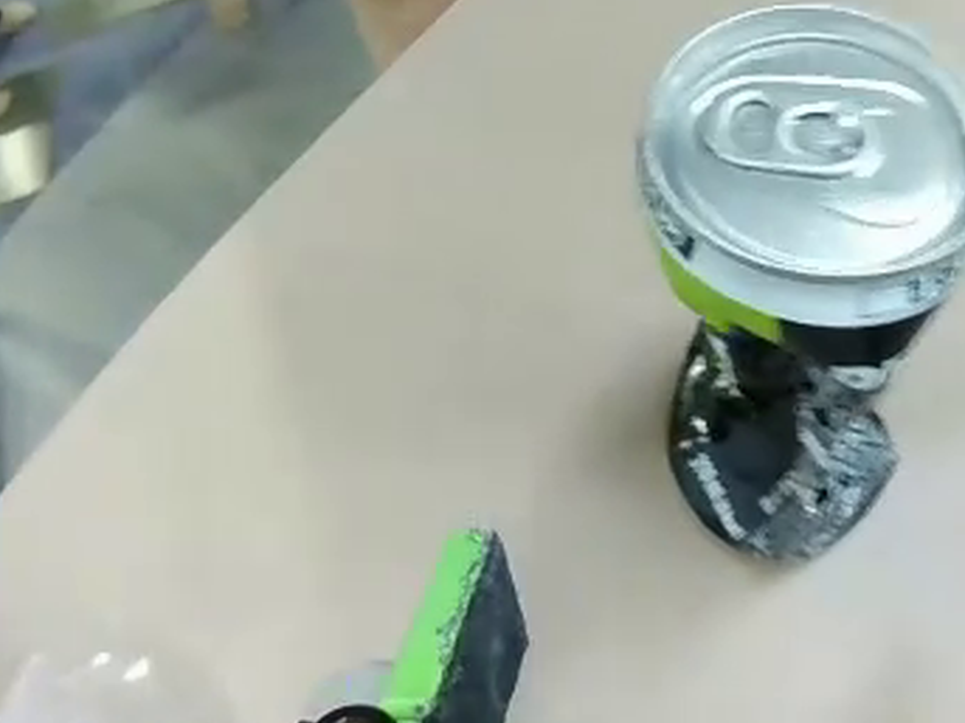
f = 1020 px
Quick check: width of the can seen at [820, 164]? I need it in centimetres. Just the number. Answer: 4.2
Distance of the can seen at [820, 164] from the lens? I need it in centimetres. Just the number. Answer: 14.8
